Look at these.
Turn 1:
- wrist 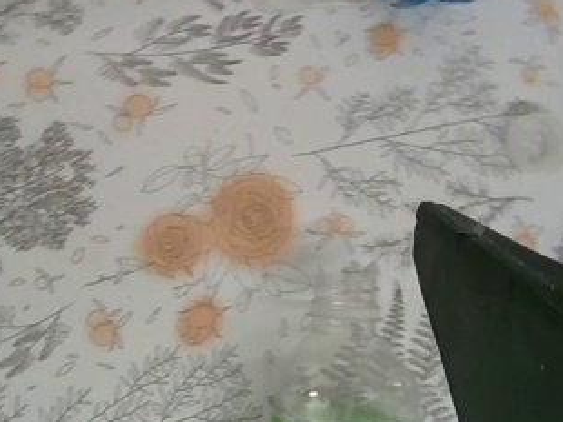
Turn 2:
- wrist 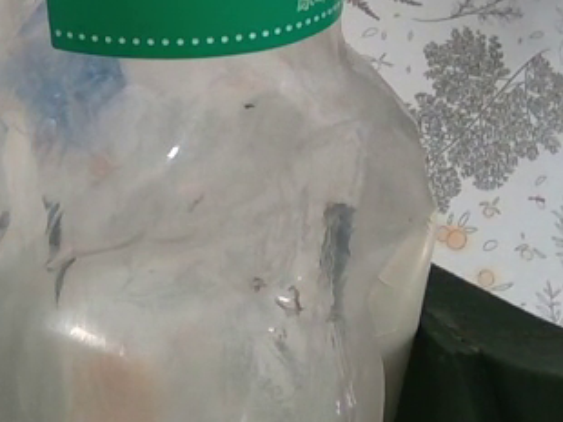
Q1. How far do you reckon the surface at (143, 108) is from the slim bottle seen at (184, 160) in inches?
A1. 0.3 inches

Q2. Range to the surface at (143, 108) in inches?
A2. 2.7 inches

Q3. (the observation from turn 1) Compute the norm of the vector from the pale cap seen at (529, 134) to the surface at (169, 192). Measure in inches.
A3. 8.1 inches

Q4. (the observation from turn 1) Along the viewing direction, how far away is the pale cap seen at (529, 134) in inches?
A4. 16.2 inches

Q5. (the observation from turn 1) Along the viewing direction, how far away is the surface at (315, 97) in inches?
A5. 14.4 inches

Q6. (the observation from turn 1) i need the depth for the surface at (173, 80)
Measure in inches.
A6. 13.4 inches

